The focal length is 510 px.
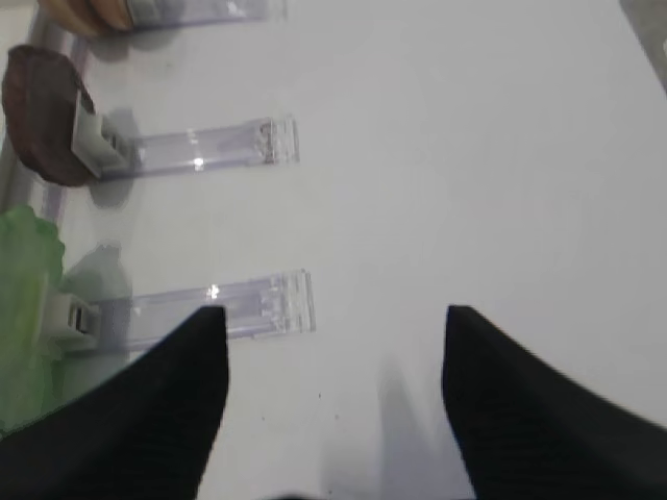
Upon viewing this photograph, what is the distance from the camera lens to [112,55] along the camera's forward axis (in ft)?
1.369

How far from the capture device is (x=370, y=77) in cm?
39.2

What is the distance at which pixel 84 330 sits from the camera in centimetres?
29.7

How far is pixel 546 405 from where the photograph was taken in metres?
0.075

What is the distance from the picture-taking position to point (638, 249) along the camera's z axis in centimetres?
32.0

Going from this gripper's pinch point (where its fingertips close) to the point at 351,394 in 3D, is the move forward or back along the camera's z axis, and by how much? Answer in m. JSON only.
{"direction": "forward", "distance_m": 0.168}

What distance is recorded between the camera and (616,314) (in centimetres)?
30.3

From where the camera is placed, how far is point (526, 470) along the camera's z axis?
75mm

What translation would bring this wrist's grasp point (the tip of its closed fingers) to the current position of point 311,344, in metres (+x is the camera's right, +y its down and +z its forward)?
(-0.015, 0.041, 0.181)

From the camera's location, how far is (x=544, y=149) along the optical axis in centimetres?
35.5

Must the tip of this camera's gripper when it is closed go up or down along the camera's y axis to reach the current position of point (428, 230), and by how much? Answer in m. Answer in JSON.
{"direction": "up", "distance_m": 0.027}

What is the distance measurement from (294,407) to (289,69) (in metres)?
0.254

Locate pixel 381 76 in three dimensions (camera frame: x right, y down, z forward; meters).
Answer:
(0.035, -0.121, 0.392)

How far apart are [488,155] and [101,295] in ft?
0.894

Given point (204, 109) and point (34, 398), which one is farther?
point (204, 109)

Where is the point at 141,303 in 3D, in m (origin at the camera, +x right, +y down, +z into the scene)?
(-0.122, 0.043, 0.320)

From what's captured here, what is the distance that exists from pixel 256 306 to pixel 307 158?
0.113m

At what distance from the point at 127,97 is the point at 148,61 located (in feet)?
0.124

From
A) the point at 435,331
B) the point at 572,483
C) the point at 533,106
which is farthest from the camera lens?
the point at 533,106

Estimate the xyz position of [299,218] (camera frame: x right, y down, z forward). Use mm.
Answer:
(-25, -11, 341)

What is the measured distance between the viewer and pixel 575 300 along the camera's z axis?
0.308 m

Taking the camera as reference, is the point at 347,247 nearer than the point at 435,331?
No

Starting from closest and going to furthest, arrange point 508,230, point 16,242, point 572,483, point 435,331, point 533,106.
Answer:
point 572,483
point 16,242
point 435,331
point 508,230
point 533,106

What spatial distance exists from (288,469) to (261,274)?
0.375 ft

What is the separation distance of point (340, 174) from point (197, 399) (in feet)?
0.880

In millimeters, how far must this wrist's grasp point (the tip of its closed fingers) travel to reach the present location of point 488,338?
38

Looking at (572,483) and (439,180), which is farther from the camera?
(439,180)
